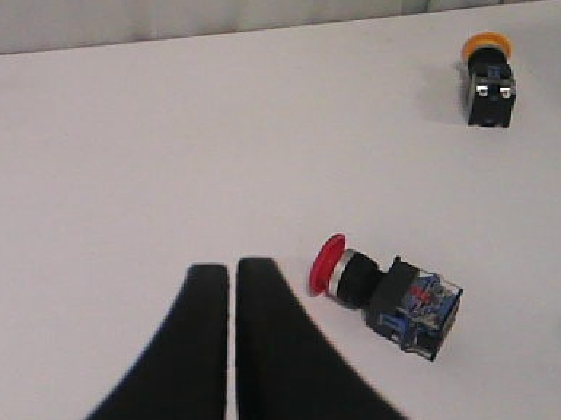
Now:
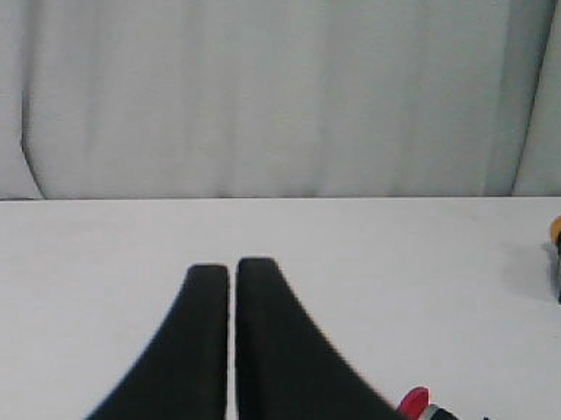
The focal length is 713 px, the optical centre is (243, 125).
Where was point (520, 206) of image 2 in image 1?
[436, 23]
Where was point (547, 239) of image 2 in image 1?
[459, 59]
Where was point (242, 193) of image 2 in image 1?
[159, 34]
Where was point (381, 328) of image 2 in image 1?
[302, 169]
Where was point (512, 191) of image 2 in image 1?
[428, 7]
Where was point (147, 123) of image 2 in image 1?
out of view
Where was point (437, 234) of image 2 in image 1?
[355, 62]
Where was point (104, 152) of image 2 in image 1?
[6, 6]
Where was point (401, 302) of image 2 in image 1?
[321, 139]
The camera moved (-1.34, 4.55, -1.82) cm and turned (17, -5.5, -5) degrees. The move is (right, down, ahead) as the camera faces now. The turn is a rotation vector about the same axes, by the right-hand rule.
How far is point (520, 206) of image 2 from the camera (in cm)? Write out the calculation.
Match in image 1: (436, 23)
Lens distortion: small
Corrected for the turn = (436, 23) rotated by (-17, 5.5, 5) degrees = (512, 257)
Disparity in y = 257 − 206 = 51 px
Pixels from centre = 257 − 125 = 132 px
Depth = (focal length × move down − pixels from centre × move ahead) ÷ disparity = (713 × 4.55 − 132 × (-1.82)) ÷ 51 = (3244.15 − (-240.24)) ÷ 51 = 3484.39 ÷ 51 = 68.3 cm
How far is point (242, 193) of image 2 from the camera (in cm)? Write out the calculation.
Match in image 1: (159, 34)
Lens distortion: small
Corrected for the turn = (159, 34) rotated by (-17, 5.5, 5) degrees = (227, 243)
Disparity in y = 243 − 193 = 50 px
Pixels from centre = 243 − 125 = 118 px
Depth = (focal length × move down − pixels from centre × move ahead) ÷ disparity = (713 × 4.55 − 118 × (-1.82)) ÷ 50 = (3244.15 − (-214.76)) ÷ 50 = 3458.91 ÷ 50 = 69.2 cm
